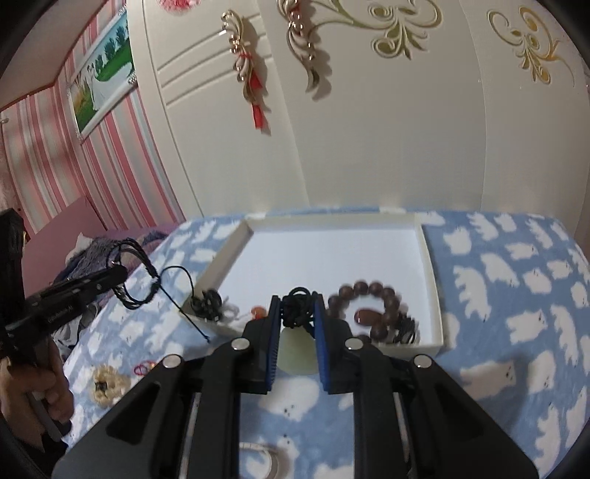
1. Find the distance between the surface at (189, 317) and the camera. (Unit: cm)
About 26.8 cm from the camera.
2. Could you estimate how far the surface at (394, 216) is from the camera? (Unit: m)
The depth is 0.356 m.
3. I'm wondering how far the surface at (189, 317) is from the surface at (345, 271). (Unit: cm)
approx 22.8 cm
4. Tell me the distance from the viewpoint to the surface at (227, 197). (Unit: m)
Somewhere near 0.550 m.
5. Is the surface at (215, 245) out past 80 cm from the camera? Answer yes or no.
No.
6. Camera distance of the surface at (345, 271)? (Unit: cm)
Roughly 32.1 cm from the viewpoint.
